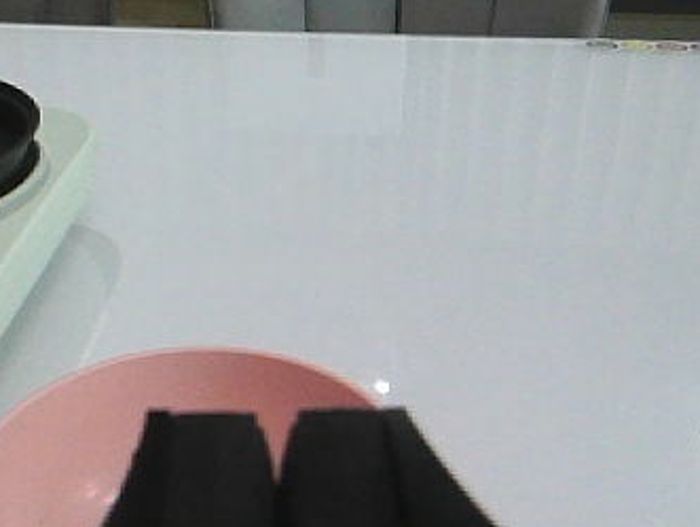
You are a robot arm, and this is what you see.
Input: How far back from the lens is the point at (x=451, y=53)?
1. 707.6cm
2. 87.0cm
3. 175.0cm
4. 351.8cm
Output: 2.
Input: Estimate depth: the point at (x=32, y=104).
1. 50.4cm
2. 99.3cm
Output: 1.
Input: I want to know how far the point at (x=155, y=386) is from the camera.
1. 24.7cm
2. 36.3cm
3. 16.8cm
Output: 2.
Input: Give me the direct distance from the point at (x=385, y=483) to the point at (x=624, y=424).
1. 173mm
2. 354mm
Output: 2.
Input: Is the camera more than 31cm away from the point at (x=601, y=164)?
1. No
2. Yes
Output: 2.
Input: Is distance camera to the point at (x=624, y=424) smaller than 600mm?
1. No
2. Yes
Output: 2.
